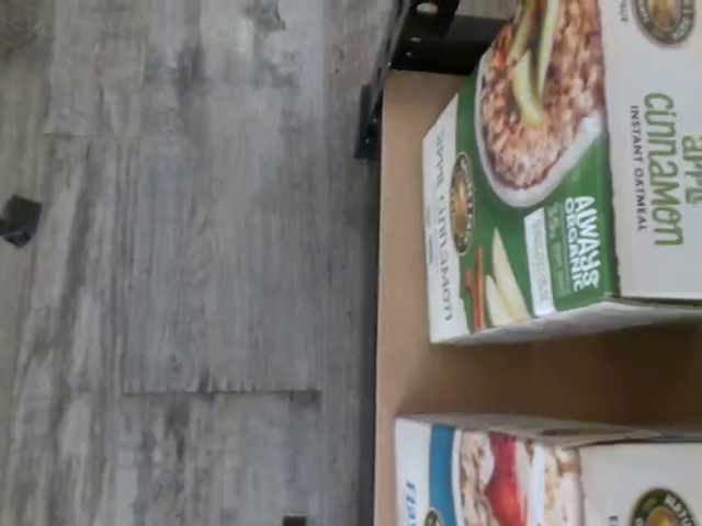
(1) Find the distance between the point at column 321, row 174 and the camera. Round it.
Solution: 19 in
(2) Find the distance between the point at column 454, row 221 and the camera. Round it.
Solution: 13 in
(3) Find the distance between the point at column 0, row 263 and the camera. Round it.
Solution: 18 in
(4) Find the distance between the point at column 239, row 295 and the camera. Round it.
Solution: 18 in
(5) Find the distance between the point at column 546, row 312 and the camera. Round it.
Solution: 9 in
(6) Find the distance between the point at column 669, row 270 and the camera. Round it.
Solution: 8 in
(7) If I'm looking through this camera, how far away is the point at column 384, row 486? Round it.
Solution: 15 in
